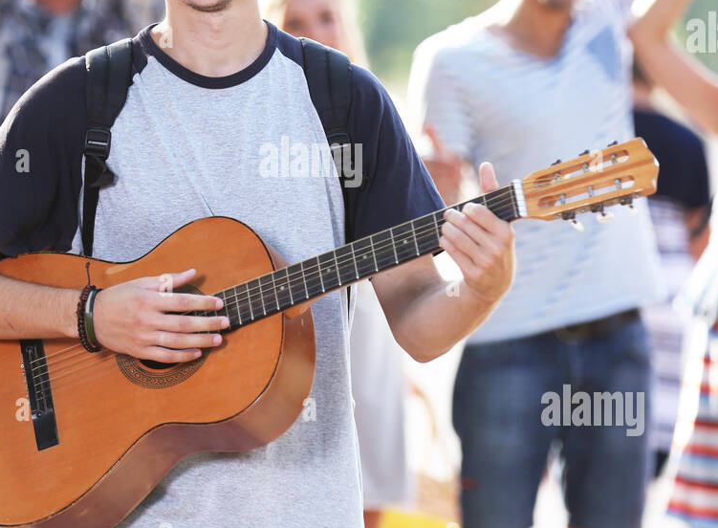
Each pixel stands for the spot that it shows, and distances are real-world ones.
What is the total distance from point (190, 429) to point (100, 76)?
1.98 ft

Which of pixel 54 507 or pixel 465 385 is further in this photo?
pixel 465 385

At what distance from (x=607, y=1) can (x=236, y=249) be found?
212cm

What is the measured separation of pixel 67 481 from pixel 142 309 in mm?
325

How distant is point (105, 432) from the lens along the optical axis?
205 cm

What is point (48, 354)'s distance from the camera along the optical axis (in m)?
2.13

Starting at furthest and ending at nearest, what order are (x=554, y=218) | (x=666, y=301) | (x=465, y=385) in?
(x=666, y=301), (x=465, y=385), (x=554, y=218)

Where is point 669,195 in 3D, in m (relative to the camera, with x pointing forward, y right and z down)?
(4.21, 1.05, -0.23)

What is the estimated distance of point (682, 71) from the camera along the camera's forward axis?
3764mm

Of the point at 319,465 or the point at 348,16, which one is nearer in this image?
the point at 319,465

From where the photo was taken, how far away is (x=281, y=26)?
12.5 feet

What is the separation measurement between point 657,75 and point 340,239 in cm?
203

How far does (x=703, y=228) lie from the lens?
4358mm

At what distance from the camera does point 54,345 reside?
2.13 m

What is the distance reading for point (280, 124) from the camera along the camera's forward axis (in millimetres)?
2025

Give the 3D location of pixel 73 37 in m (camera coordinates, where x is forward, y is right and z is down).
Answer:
(3.84, -0.91, -0.72)

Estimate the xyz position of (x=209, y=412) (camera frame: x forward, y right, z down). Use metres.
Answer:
(1.96, -0.24, 0.24)

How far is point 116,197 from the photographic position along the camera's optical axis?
2.06m

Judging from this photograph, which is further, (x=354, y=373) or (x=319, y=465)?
(x=354, y=373)

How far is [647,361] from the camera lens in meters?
3.43

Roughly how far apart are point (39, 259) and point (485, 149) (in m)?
1.69

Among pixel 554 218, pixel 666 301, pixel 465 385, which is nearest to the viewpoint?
pixel 554 218

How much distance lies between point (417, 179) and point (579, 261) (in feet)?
4.59
